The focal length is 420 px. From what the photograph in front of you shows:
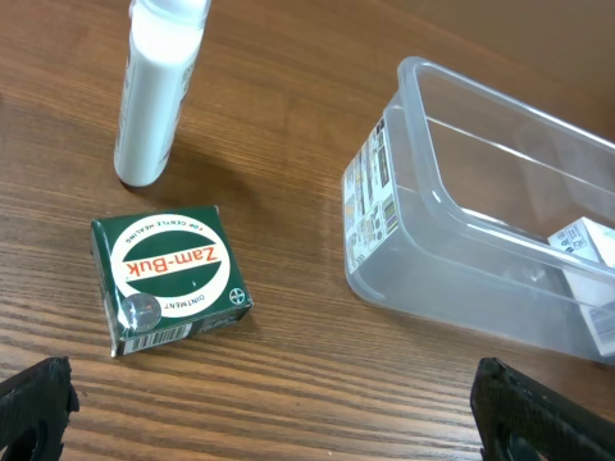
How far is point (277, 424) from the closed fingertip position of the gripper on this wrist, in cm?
12.1

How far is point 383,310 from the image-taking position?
0.27m

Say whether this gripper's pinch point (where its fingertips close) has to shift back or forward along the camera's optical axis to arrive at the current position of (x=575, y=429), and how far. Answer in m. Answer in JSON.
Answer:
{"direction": "back", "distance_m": 0.028}

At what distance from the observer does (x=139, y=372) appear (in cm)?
18.4

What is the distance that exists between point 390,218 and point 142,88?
0.13m

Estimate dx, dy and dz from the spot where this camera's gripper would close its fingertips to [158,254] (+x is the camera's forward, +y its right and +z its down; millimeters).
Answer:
(94, -61, -23)

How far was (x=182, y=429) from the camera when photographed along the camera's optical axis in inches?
7.06

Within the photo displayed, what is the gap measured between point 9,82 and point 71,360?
182mm

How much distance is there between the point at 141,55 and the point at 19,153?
10.6 cm

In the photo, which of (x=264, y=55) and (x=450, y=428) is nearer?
(x=450, y=428)

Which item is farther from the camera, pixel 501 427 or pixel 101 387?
pixel 101 387

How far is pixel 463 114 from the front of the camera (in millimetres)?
266

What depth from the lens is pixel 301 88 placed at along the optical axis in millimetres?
370

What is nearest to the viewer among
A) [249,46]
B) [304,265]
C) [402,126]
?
[402,126]

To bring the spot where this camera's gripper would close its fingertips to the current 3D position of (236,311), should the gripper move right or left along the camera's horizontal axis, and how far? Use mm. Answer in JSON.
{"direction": "left", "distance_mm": 26}

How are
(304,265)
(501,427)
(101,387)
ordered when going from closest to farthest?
(501,427) < (101,387) < (304,265)

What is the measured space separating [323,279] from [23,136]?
19.5 cm

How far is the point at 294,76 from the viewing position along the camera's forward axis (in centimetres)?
37.6

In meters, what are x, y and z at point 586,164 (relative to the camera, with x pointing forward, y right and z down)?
(0.309, 0.197, -0.047)

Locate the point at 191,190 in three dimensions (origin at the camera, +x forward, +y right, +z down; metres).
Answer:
(0.255, -0.073, -0.025)

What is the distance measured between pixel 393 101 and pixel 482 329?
0.543 ft

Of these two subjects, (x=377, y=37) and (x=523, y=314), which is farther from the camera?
(x=377, y=37)

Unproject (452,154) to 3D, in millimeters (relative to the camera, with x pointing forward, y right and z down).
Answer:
(296, 100, -53)

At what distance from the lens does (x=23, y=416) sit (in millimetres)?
73

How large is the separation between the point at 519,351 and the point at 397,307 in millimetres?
101

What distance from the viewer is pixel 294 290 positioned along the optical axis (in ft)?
0.81

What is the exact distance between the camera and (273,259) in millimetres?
253
